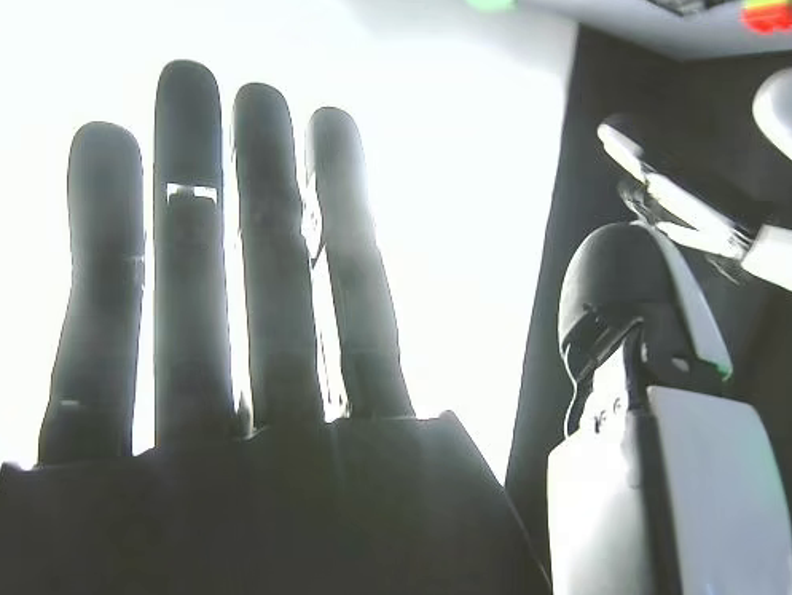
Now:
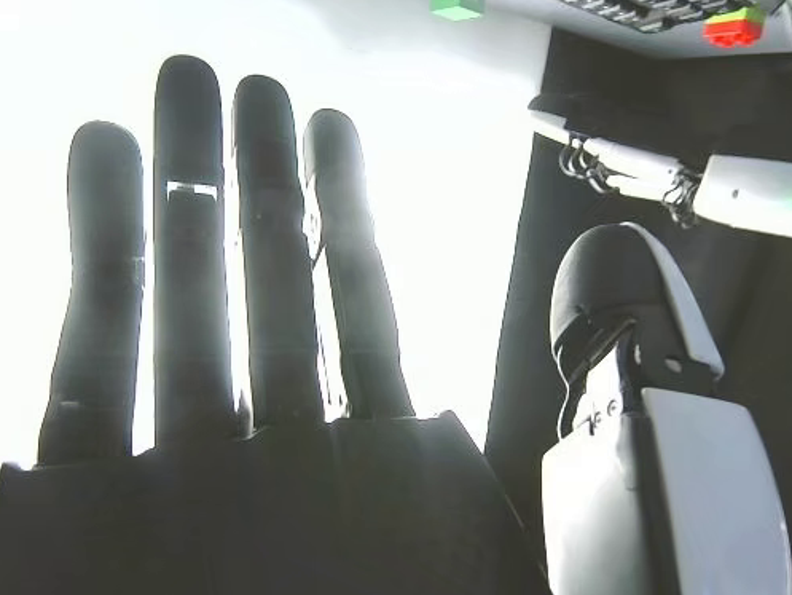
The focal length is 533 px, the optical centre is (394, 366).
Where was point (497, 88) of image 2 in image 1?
[526, 81]
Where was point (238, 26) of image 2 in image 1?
[262, 12]
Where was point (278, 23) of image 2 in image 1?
[303, 10]
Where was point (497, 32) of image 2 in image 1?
[525, 26]
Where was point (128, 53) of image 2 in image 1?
[150, 37]
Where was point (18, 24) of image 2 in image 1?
[38, 5]
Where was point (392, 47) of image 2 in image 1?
[419, 37]
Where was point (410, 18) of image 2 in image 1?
[437, 9]
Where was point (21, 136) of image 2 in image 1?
[38, 120]
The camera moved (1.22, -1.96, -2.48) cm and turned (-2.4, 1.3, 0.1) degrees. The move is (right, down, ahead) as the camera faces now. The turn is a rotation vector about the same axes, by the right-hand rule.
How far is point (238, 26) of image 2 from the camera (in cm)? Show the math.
Match in image 1: (262, 12)
Lens distortion: small
With the camera's turn undone = (262, 12) rotated by (2.4, -1.3, -0.1) degrees = (244, -23)
Shift in y = -23 − 26 = -49 px
Pixels from centre = -23 − 366 = -389 px
Depth = (focal length × move down − pixels from centre × move ahead) ÷ shift = (533 × (-1.96) − (-389) × (-2.48)) ÷ (-49) = (-1044.68 − 964.72) ÷ (-49) = -2009.4 ÷ (-49) = 41.0 cm
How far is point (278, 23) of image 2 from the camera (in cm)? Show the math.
Match in image 1: (303, 10)
Lens distortion: small
With the camera's turn undone = (303, 10) rotated by (2.4, -1.3, -0.1) degrees = (287, -25)
Shift in y = -25 − 23 = -48 px
Pixels from centre = -25 − 366 = -391 px
Depth = (focal length × move down − pixels from centre × move ahead) ÷ shift = (533 × (-1.96) − (-391) × (-2.48)) ÷ (-48) = (-1044.68 − 969.68) ÷ (-48) = -2014.36 ÷ (-48) = 42.0 cm
